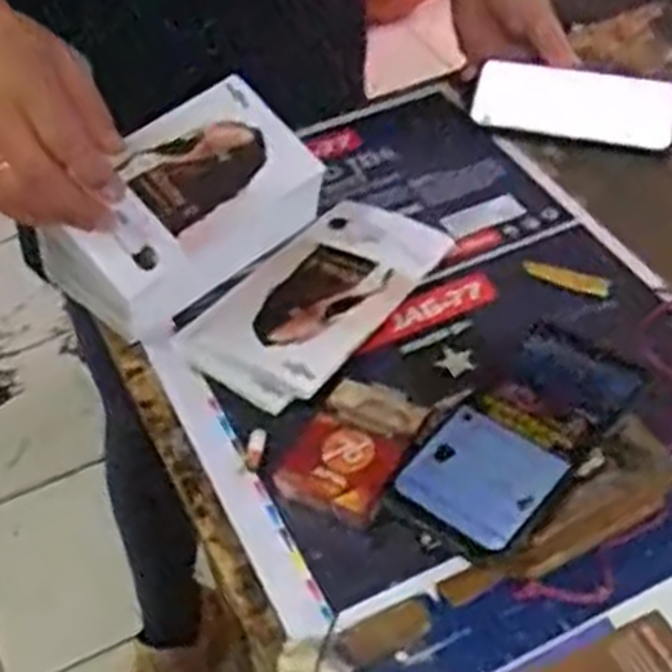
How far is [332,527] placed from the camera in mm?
600

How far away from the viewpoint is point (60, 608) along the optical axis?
1497mm

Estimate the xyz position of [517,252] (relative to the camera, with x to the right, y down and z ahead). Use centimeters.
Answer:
(13.2, -6.1, 76.1)

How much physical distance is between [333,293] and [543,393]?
180 mm

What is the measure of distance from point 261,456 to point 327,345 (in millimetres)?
90

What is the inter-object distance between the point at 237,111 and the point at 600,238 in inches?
11.01

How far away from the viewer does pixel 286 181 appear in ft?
2.41

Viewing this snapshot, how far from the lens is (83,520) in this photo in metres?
1.55

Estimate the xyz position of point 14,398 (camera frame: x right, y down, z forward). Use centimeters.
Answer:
(-52.7, 10.2, 171.1)

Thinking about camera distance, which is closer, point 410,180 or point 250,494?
point 250,494

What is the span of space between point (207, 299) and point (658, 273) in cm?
31.9

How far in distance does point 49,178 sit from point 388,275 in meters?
0.24

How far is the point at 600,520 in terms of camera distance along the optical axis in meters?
0.57

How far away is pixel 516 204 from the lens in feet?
2.59

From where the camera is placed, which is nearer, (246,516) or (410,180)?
(246,516)

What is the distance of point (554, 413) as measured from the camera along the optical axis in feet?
1.92

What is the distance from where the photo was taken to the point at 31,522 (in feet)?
5.11

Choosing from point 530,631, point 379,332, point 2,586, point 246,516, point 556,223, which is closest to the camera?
point 530,631

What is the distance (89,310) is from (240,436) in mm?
153

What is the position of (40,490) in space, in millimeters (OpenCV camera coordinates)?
(-445, 232, 1576)

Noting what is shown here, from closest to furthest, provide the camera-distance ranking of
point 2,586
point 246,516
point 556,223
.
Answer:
point 246,516
point 556,223
point 2,586

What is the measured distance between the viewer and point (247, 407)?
26.36 inches

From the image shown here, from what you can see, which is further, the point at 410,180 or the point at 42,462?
the point at 42,462
